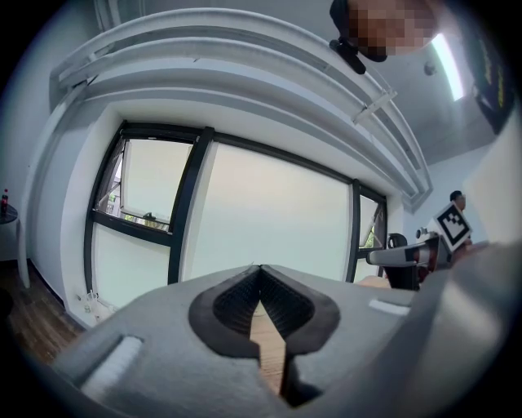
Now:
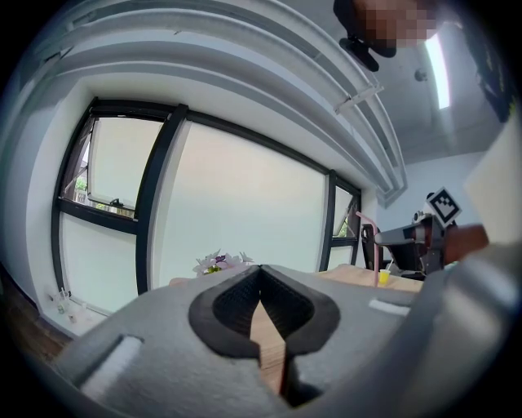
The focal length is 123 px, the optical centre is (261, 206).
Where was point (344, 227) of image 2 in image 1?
[371, 237]
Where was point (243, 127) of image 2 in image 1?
[266, 145]
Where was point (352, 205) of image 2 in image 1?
[378, 213]
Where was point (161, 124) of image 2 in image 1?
[191, 146]
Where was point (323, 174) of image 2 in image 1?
[346, 184]
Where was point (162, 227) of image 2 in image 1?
[195, 239]
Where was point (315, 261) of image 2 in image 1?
[341, 273]
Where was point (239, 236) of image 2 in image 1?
[266, 248]
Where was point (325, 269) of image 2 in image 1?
[351, 280]
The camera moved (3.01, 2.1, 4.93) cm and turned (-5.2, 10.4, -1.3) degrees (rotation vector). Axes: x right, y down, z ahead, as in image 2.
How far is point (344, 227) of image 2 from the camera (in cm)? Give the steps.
Same point in image 1: (371, 237)
Lens distortion: too large to triangulate
Estimated depth ≈ 173.0 cm
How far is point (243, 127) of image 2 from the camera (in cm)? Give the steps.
Same point in image 1: (266, 145)
Lens distortion: too large to triangulate
Estimated depth ≈ 91.2 cm
